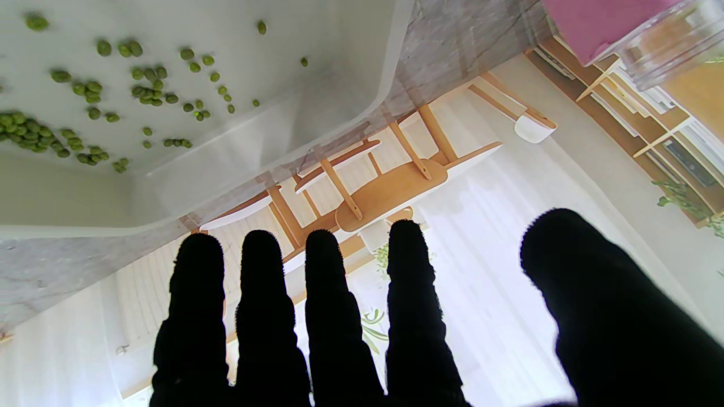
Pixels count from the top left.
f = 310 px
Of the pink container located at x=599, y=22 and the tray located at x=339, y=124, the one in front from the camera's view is the pink container.
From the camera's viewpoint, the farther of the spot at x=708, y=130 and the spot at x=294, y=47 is the spot at x=708, y=130.
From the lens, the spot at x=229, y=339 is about 45.2 centimetres away.
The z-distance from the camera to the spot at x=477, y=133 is 47.2 centimetres.
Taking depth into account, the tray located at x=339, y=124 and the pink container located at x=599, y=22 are 17.0 centimetres apart.
